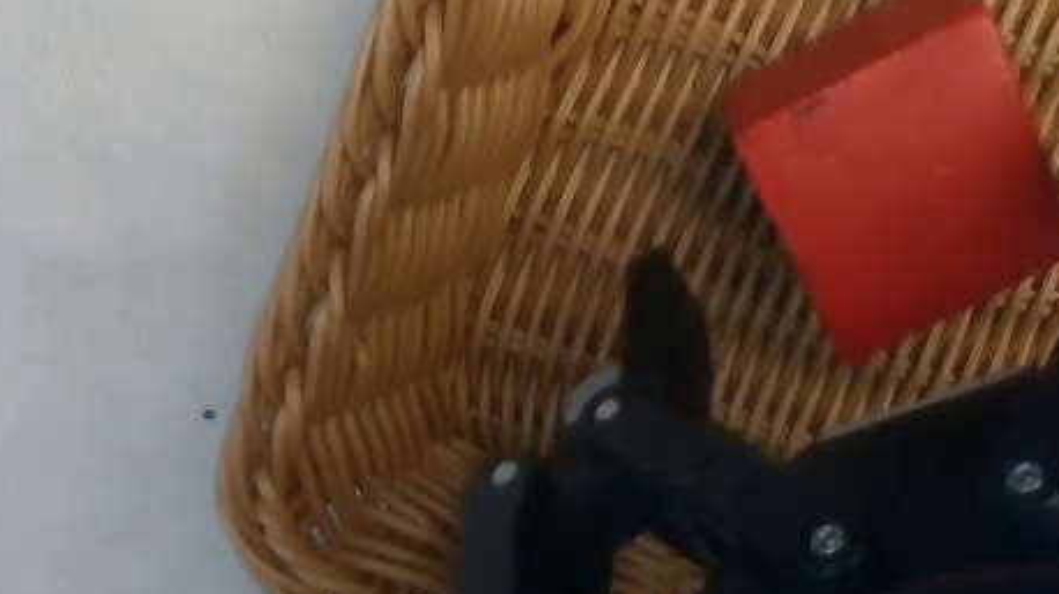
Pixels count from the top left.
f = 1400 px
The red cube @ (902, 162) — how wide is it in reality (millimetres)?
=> 50 mm, roughly.
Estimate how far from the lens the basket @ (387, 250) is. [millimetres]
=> Close to 268 mm.
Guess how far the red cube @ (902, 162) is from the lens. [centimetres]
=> That's 25.5 cm.
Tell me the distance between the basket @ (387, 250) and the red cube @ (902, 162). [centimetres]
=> Approximately 9.9 cm.
